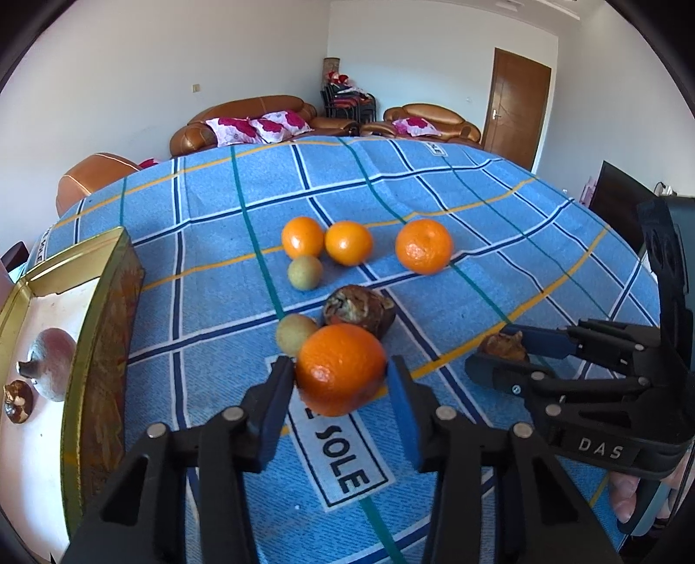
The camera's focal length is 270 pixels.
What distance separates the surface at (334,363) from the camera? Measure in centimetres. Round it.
11 cm
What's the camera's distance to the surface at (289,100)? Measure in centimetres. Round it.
263 cm
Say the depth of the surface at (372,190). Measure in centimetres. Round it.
31 cm
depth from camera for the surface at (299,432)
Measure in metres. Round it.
0.12 m
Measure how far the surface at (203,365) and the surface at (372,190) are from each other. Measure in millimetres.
275 mm
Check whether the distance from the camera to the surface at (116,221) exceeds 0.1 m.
Yes
